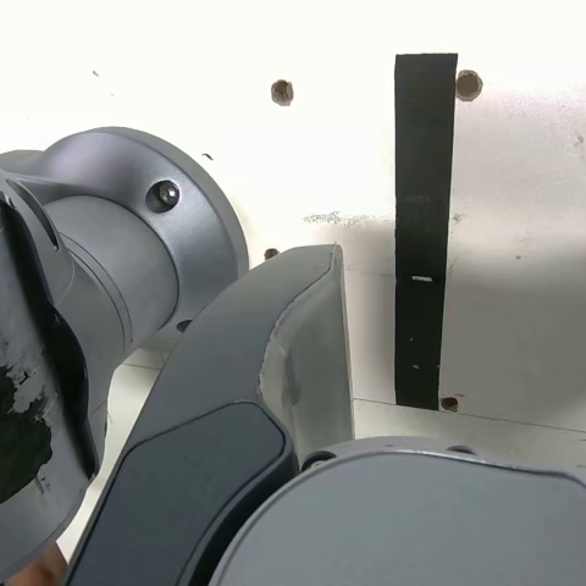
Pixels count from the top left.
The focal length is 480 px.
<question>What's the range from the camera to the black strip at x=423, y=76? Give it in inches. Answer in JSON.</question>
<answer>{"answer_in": 6.1}</answer>
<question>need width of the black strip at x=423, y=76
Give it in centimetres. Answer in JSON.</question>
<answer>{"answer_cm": 1.9}</answer>
